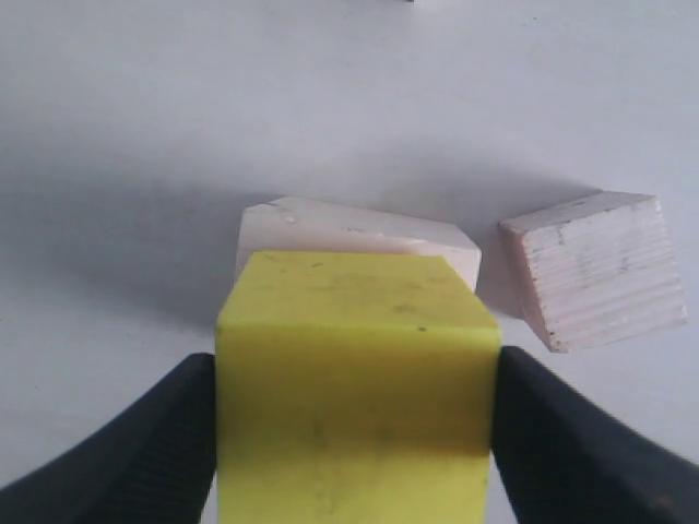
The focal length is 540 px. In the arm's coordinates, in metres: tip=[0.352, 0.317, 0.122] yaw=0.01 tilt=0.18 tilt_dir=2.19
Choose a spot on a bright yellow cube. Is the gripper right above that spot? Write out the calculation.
Bright yellow cube: pixel (357, 359)
Spot straight below the gripper: (354, 390)
Gap right in the image ≈ 0.002 m
Gap up in the image ≈ 0.014 m
Image right, in the arm's axes = (cos(yaw), sin(yaw)) = (cos(0.01), sin(0.01)) = (1.000, 0.010)
Image up, in the arm's axes = (-sin(yaw), cos(yaw)) = (-0.010, 1.000)
Move = gap right · image right + gap up · image up = 0.002 · (1.000, 0.010) + 0.014 · (-0.010, 1.000) = (0.002, 0.014) m
Goal = tip + move = (0.352, 0.317) + (0.002, 0.014) = (0.354, 0.331) m
Distance to move = √(0.002² + 0.014²) = 0.014 m
Lined up (within 0.02 m)? 0.014 < 0.02, so yes
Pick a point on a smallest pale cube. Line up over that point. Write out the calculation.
Smallest pale cube: pixel (593, 264)
Spot straight below the gripper: (354, 390)
Gap right in the image ≈ 0.082 m
Gap up in the image ≈ 0.010 m
Image right, in the arm's axes = (cos(yaw), sin(yaw)) = (cos(0.01), sin(0.01)) = (1.000, 0.010)
Image up, in the arm's axes = (-sin(yaw), cos(yaw)) = (-0.010, 1.000)
Move = gap right · image right + gap up · image up = 0.082 · (1.000, 0.010) + 0.010 · (-0.010, 1.000) = (0.082, 0.011) m
Goal = tip + move = (0.352, 0.317) + (0.082, 0.011) = (0.434, 0.328) m
Distance to move = √(0.082² + 0.011²) = 0.083 m
Lined up before moving (within 0.02 m)? 0.083 ≥ 0.02, so no
